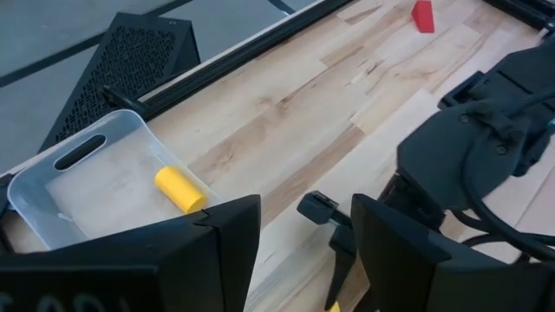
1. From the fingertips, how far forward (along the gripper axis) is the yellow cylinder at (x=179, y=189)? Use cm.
About 19.9 centimetres.
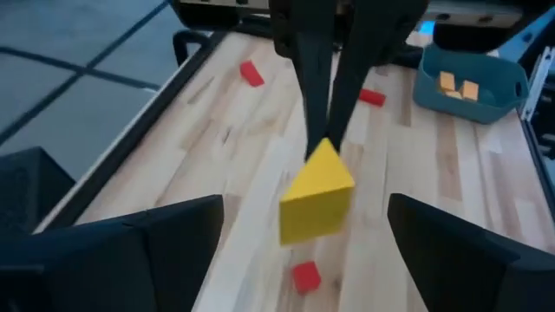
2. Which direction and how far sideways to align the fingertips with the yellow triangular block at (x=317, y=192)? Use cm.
Right 0.4 centimetres.
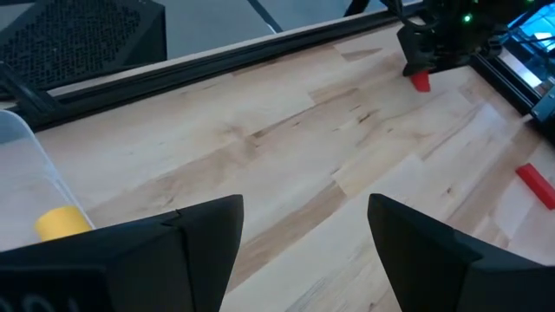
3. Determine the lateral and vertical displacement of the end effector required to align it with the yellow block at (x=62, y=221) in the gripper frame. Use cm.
Left 17.8 centimetres; down 6.4 centimetres.
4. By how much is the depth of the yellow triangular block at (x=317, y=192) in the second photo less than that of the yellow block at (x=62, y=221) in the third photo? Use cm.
10.6 centimetres.
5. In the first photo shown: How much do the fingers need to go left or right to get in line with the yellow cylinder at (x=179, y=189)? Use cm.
Left 12.9 centimetres.
